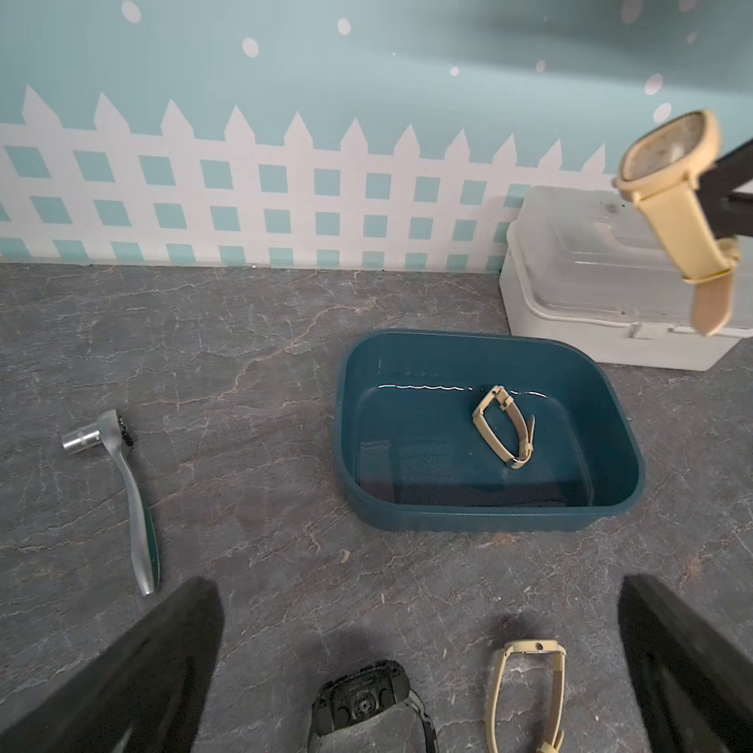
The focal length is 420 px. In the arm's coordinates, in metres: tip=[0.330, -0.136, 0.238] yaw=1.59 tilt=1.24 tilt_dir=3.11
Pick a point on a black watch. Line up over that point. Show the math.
Black watch: pixel (351, 699)
Where the gripper would land: (368, 714)
Error right in the image ≈ -0.010 m
Error up in the image ≈ 0.006 m
Image right, in the arm's axes = (cos(yaw), sin(yaw)) = (cos(1.59), sin(1.59)) = (-0.019, 1.000)
Image up, in the arm's axes = (-sin(yaw), cos(yaw)) = (-1.000, -0.019)
Move = error right · image right + error up · image up = -0.010 · (-0.019, 1.000) + 0.006 · (-1.000, -0.019) = (-0.006, -0.010) m
New position = tip + move = (0.330, -0.136) + (-0.006, -0.010) = (0.324, -0.146) m
Distance to move = √((-0.006)² + (-0.010)²) = 0.012 m
Lined up before the move (within 0.02 m)? 0.012 < 0.02, so yes
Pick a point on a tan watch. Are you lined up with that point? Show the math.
Tan watch: pixel (665, 163)
Where the gripper would land: (368, 714)
Error right in the image ≈ 0.085 m
Error up in the image ≈ 0.125 m
Image right, in the arm's axes = (cos(yaw), sin(yaw)) = (cos(1.59), sin(1.59)) = (-0.019, 1.000)
Image up, in the arm's axes = (-sin(yaw), cos(yaw)) = (-1.000, -0.019)
Move = error right · image right + error up · image up = 0.085 · (-0.019, 1.000) + 0.125 · (-1.000, -0.019) = (-0.127, 0.083) m
New position = tip + move = (0.330, -0.136) + (-0.127, 0.083) = (0.203, -0.053) m
Distance to move = √((-0.127)² + 0.083²) = 0.152 m
Lined up (within 0.02 m)? 0.152 ≥ 0.02, so no
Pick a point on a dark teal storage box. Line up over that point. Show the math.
Dark teal storage box: pixel (422, 472)
Where the gripper would land: (368, 714)
Error right in the image ≈ 0.038 m
Error up in the image ≈ 0.163 m
Image right, in the arm's axes = (cos(yaw), sin(yaw)) = (cos(1.59), sin(1.59)) = (-0.019, 1.000)
Image up, in the arm's axes = (-sin(yaw), cos(yaw)) = (-1.000, -0.019)
Move = error right · image right + error up · image up = 0.038 · (-0.019, 1.000) + 0.163 · (-1.000, -0.019) = (-0.164, 0.035) m
New position = tip + move = (0.330, -0.136) + (-0.164, 0.035) = (0.166, -0.101) m
Distance to move = √((-0.164)² + 0.035²) = 0.168 m
Lined up before the move (within 0.02 m)? 0.168 ≥ 0.02, so no
